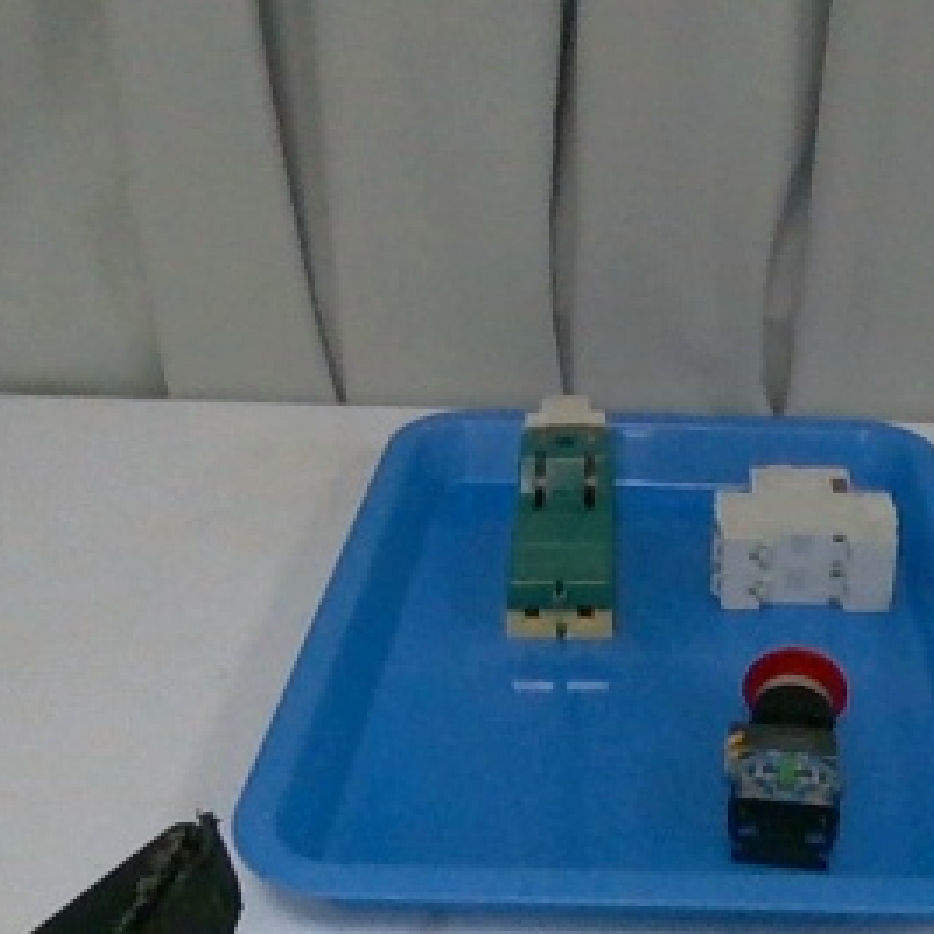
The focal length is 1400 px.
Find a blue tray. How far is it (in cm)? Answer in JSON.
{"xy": [453, 764], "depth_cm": 50.3}
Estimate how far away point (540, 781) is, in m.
0.497
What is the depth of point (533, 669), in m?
0.555
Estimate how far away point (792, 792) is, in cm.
44.8
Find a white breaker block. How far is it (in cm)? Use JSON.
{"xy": [802, 536], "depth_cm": 57.6}
